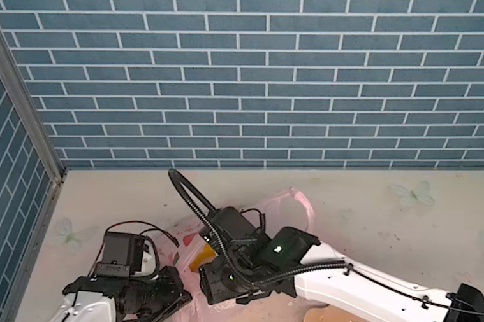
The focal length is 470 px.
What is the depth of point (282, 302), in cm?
99.0
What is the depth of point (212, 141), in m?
1.202
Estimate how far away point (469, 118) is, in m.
1.152
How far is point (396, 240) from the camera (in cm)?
110.2
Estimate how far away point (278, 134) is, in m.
1.185
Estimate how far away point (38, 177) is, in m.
1.197
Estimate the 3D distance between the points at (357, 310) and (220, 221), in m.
0.211
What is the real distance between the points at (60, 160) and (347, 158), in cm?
76.2
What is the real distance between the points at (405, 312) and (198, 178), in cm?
80.9
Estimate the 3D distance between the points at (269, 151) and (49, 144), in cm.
55.7
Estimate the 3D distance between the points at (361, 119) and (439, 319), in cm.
72.3
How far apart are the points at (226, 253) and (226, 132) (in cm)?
60.0
